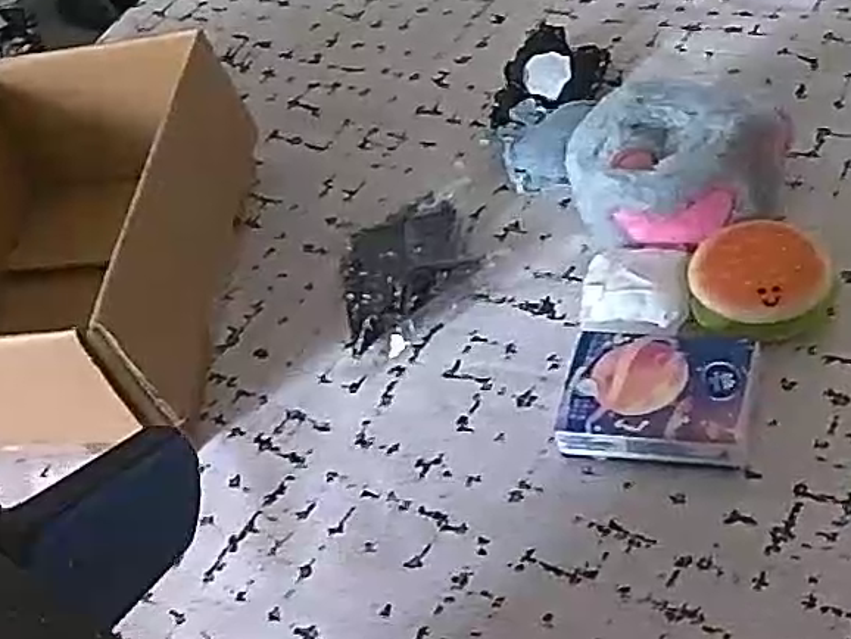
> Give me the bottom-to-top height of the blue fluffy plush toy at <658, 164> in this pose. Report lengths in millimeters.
61
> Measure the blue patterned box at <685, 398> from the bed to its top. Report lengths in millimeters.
28
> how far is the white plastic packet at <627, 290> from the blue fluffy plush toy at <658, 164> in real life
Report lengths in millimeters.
54
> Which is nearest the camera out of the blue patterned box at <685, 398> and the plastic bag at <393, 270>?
blue patterned box
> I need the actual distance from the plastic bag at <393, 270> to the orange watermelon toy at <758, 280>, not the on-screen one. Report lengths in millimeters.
163
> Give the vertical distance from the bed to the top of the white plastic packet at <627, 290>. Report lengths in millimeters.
30
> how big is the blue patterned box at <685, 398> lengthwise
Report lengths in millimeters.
72
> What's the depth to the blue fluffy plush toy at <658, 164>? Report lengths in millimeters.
455
